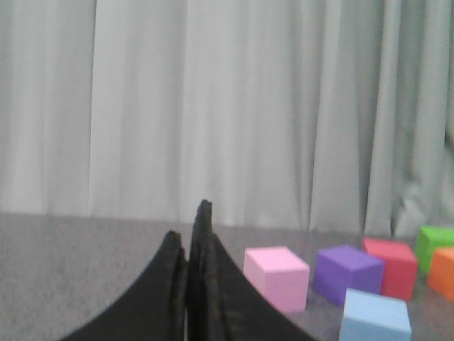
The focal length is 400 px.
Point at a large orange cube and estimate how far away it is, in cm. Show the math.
Location: (440, 281)
Edges: (441, 248), (441, 294)
Size in pixels = 294 - 248 = 46 px
True size ≈ 6.5 cm
Depth = focal length × true size / size in pixels = 400 × 6.5 / 46 = 56.5 cm
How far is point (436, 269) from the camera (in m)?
0.574
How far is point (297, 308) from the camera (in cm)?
50.2
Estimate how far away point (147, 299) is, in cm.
7.9
